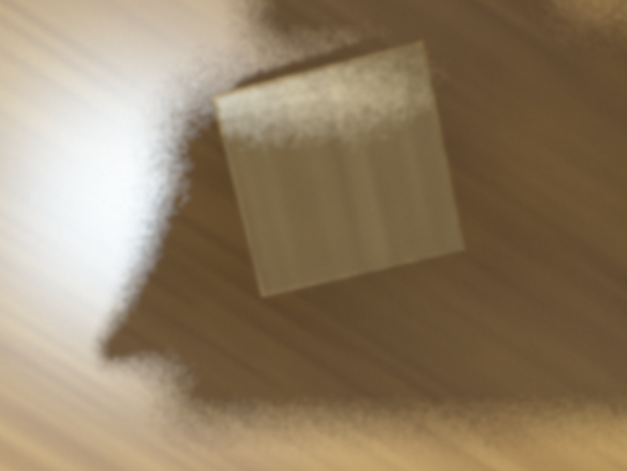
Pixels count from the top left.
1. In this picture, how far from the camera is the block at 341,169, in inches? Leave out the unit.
4.7
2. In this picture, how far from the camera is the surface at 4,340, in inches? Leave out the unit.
6.0
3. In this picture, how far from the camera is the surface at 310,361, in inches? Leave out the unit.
6.3
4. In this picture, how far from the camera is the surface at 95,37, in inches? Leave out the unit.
5.7
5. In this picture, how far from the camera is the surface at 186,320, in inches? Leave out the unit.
6.2
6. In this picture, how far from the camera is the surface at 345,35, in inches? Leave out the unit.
5.9
